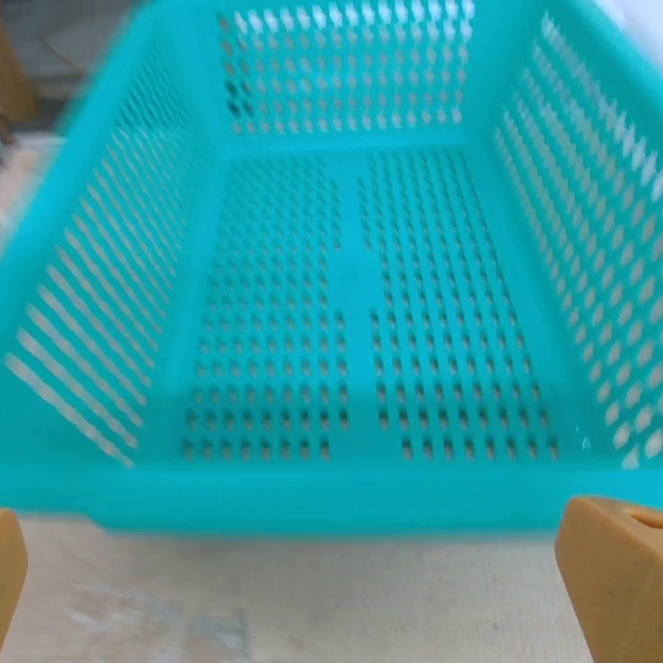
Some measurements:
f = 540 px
**Question:** The teal basket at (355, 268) is on the left or the right of the end effector?
**Answer:** right

**Question:** gripper pushed 20 inches where it points... still short of the teal basket?
**Answer:** no

